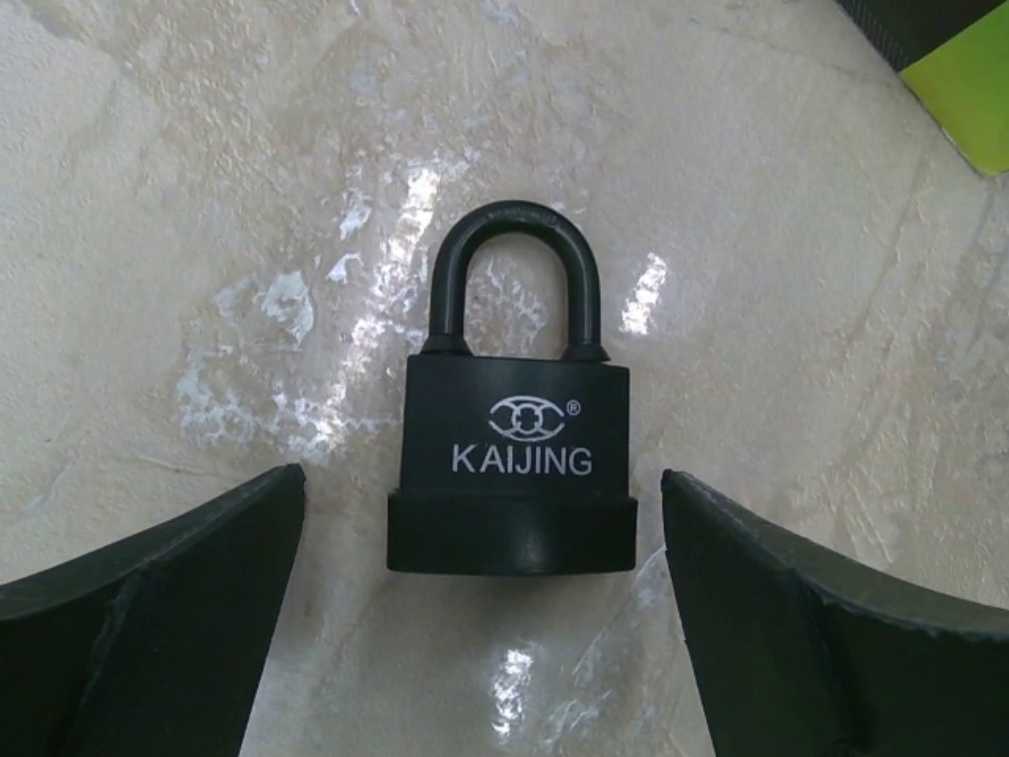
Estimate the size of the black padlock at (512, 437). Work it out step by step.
Real size ≈ 8.8 cm
Edges: (512, 201), (512, 574)
Size in pixels = 574 - 201 = 373 px
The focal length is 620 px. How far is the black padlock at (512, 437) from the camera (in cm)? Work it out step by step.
Distance from the camera = focal length · real size / size in pixels = 620 · 8.8 / 373 = 14.6 cm
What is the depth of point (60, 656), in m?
0.067
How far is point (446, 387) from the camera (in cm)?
13.6
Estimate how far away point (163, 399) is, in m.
0.149
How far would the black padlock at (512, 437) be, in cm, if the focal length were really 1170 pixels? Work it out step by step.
Distance from the camera = focal length · real size / size in pixels = 1170 · 8.8 / 373 = 27.6 cm
